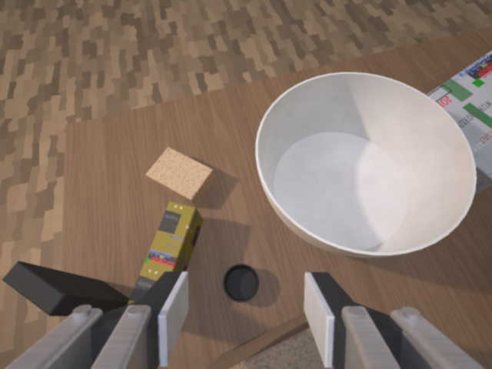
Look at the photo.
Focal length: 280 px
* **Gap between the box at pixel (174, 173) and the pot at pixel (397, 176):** 2.0 in
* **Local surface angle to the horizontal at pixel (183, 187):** 0°
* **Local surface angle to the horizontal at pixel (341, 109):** 75°
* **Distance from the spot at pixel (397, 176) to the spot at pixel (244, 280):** 6.9 in
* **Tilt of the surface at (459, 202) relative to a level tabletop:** 83°
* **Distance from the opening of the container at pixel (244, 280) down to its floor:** 0.4 in
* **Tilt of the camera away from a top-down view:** 26°
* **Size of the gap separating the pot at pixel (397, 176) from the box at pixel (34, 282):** 5.2 in
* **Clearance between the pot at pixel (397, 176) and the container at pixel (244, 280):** 1.8 in
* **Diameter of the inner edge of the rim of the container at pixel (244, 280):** 1.1 in
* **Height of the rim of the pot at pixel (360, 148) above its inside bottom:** 2.5 in
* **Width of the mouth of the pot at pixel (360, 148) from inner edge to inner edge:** 6.1 in
